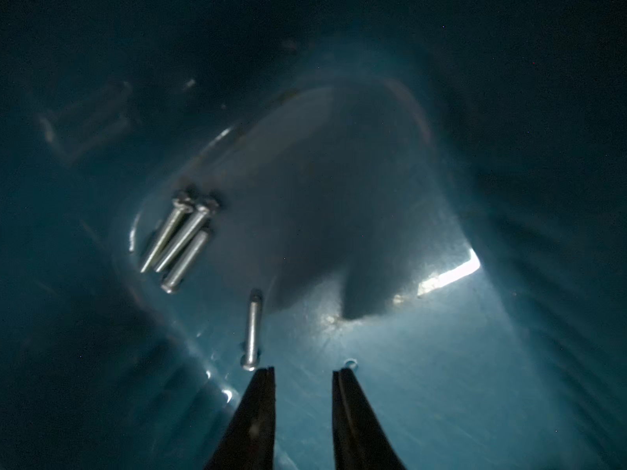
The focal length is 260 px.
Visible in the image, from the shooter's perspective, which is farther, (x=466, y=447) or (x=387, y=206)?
(x=466, y=447)

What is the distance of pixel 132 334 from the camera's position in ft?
0.396

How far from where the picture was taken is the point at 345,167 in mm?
93

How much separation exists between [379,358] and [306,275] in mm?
49

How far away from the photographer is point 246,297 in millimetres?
119

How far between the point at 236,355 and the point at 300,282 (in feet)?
0.175

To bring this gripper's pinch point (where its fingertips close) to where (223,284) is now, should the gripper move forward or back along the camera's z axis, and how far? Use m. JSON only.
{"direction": "forward", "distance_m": 0.024}

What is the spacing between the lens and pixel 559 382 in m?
0.103

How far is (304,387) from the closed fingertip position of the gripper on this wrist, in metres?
0.042

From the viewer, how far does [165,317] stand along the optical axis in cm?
13.0

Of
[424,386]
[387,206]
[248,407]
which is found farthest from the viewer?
[424,386]

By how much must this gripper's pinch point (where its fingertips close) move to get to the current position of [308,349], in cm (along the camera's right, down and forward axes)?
(-0.2, -0.1, 2.8)

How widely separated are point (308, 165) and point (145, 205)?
71mm

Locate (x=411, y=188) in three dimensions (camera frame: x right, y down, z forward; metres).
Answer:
(0.034, -0.015, 0.092)

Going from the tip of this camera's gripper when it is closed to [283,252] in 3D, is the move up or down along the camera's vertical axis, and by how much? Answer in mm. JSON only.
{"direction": "up", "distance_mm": 44}

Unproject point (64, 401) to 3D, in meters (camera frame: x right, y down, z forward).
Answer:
(-0.093, 0.058, 0.097)

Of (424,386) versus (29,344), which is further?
(424,386)

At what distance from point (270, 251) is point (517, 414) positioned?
0.410 ft

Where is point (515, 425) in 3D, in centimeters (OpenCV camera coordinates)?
(8.9, 7.9, 11.7)

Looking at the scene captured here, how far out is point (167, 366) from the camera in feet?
0.419

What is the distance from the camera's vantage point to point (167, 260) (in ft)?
0.386

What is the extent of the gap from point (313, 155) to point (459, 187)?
5.1 cm

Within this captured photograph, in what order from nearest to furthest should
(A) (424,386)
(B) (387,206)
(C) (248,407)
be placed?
(C) (248,407)
(B) (387,206)
(A) (424,386)

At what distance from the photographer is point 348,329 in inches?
4.57

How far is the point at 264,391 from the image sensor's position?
81 mm

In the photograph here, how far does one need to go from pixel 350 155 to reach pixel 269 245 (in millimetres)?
47

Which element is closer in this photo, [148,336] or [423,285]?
[423,285]
